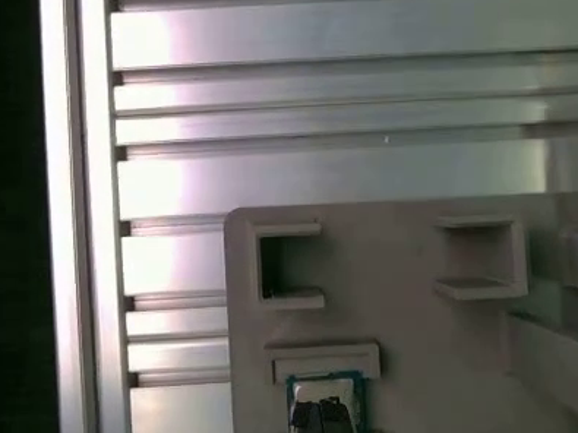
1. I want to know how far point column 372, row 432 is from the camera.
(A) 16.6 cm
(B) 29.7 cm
B
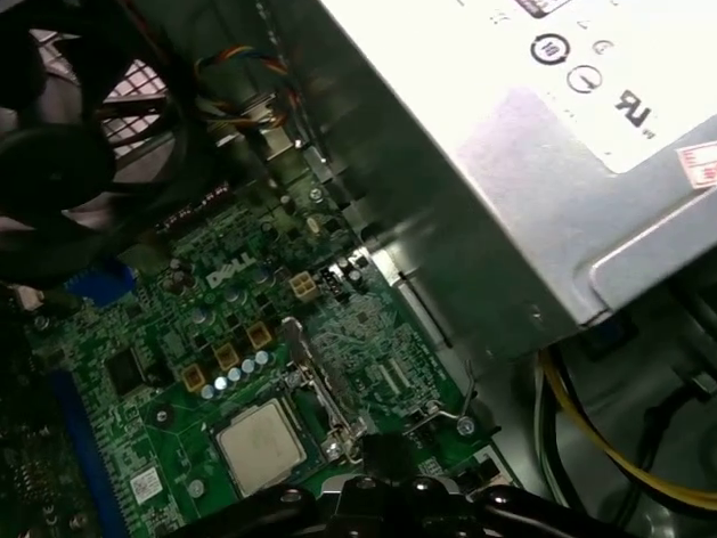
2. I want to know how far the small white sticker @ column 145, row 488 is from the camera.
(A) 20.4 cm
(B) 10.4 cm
A
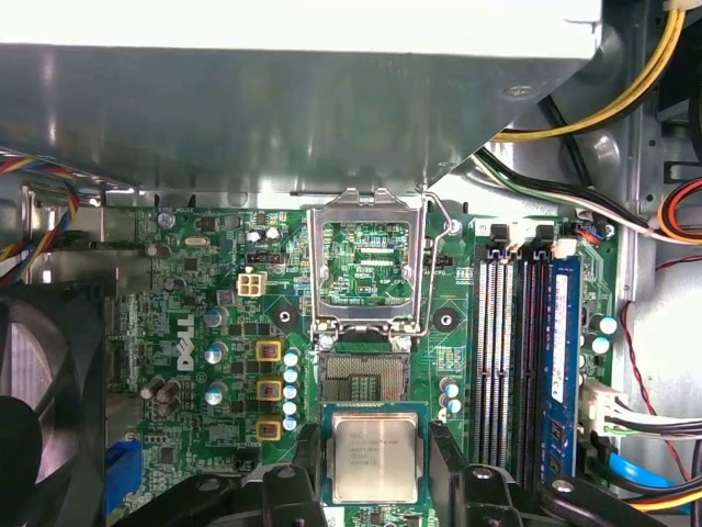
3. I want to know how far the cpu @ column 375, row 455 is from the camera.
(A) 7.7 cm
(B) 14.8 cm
B
